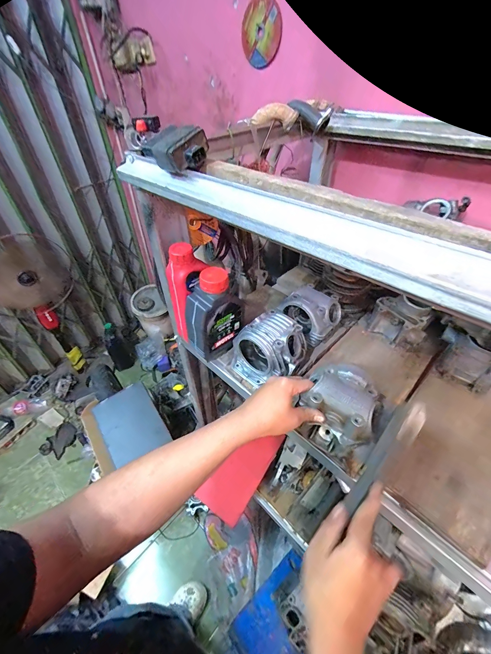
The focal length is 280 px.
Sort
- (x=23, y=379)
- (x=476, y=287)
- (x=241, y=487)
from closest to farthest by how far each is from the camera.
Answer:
(x=476, y=287), (x=241, y=487), (x=23, y=379)

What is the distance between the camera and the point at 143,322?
1911mm

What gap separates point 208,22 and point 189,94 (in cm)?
19.8

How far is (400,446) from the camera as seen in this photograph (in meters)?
0.40

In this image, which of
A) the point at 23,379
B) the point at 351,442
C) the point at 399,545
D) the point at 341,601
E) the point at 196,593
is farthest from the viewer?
the point at 23,379

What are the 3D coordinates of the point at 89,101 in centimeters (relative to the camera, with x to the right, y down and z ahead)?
(-76.3, -110.2, 132.0)

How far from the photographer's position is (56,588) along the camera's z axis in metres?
0.27

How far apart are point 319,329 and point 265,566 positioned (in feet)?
2.89

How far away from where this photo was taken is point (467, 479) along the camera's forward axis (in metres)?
0.46

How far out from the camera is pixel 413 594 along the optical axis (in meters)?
0.62

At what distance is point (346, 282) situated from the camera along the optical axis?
675 millimetres

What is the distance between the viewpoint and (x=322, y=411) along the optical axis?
1.471ft

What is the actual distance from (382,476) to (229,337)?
1.179ft

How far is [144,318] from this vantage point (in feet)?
6.20

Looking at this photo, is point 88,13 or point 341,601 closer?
point 341,601

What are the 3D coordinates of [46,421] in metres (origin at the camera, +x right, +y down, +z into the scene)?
(-1.163, 0.555, 1.598)

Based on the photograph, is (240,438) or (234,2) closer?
(240,438)

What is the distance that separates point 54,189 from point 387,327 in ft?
5.18

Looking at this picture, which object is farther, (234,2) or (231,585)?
(231,585)

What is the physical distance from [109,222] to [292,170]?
124.6 cm

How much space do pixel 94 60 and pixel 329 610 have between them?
1817 millimetres

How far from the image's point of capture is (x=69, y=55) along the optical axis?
43.08 inches

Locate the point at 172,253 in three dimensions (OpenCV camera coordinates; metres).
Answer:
(-0.133, -0.133, 0.499)
